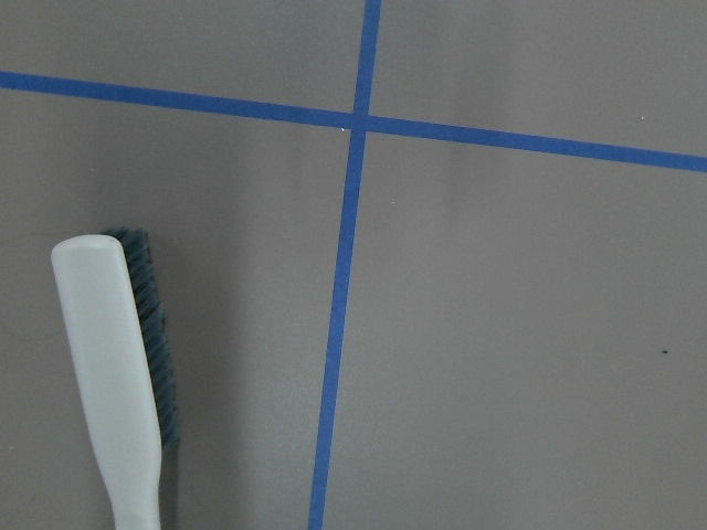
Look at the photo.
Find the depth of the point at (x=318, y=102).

32.3 centimetres

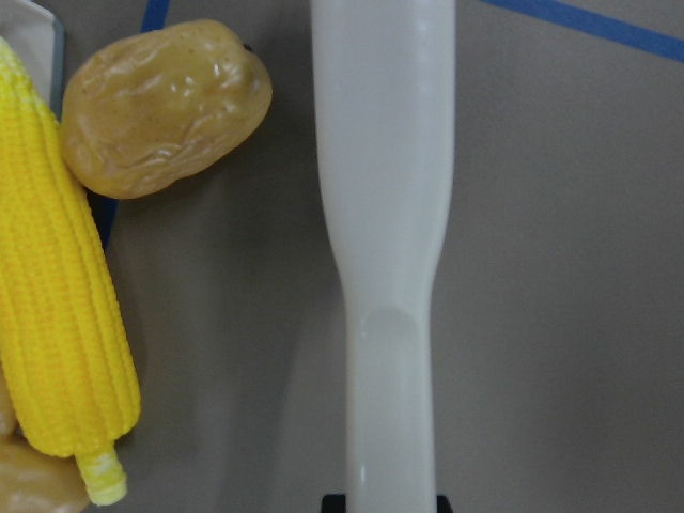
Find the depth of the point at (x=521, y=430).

25.4 centimetres

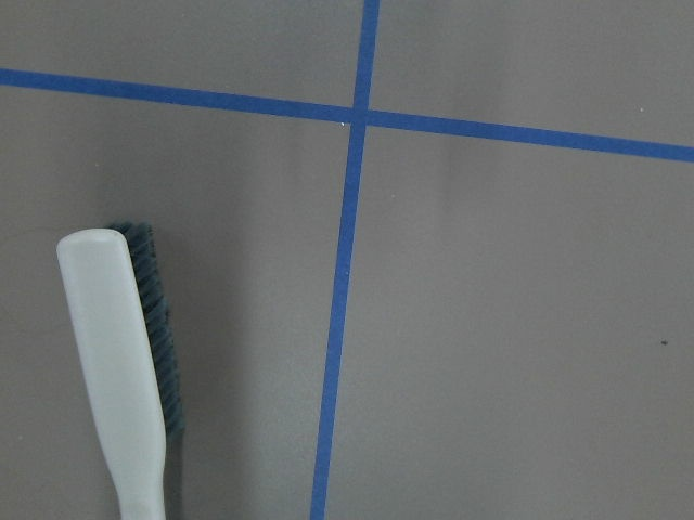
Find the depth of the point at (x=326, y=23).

31.6 centimetres

